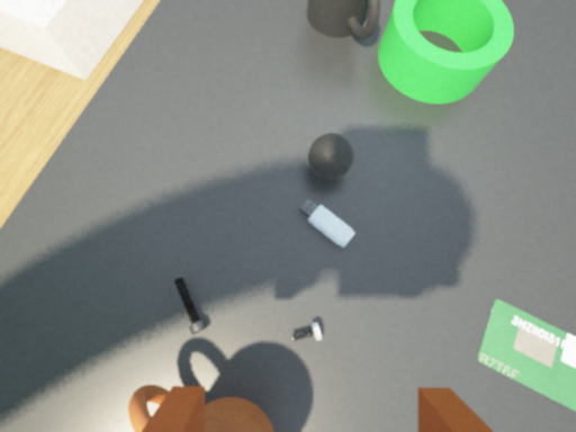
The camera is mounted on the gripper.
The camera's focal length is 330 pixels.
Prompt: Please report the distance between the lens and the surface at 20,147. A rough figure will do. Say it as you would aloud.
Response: One hundred twenty centimetres.

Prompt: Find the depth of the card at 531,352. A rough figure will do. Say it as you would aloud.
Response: Twenty-seven centimetres.

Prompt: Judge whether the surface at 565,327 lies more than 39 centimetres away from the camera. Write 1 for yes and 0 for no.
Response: 0

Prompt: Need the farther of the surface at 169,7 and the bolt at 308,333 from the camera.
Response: The surface at 169,7.

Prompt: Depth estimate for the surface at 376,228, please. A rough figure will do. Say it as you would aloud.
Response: Twenty-nine centimetres.

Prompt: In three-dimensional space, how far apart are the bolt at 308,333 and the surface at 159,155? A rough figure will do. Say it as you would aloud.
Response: Twenty-one centimetres.

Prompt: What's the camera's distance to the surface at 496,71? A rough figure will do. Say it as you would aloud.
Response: Thirty-five centimetres.

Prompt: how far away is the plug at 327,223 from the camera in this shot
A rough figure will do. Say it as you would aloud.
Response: Twenty-eight centimetres.

